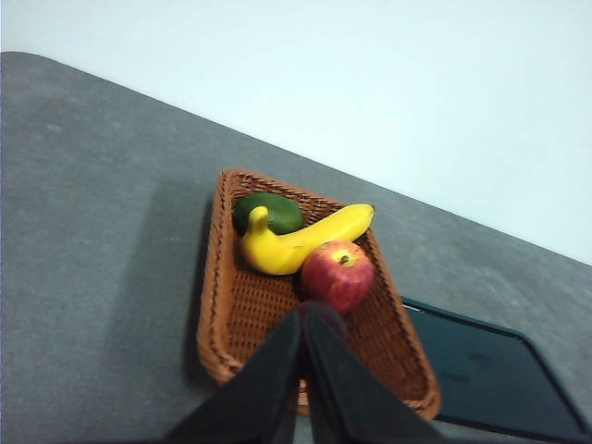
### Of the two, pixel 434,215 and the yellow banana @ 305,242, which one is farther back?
pixel 434,215

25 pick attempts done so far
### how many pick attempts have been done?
25 pick attempts have been done so far.

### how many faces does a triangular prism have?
five faces

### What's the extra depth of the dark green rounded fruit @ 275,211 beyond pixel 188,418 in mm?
387mm

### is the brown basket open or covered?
it's open at the top.

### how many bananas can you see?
there's one banana.

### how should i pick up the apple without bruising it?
grip it gently around the sides

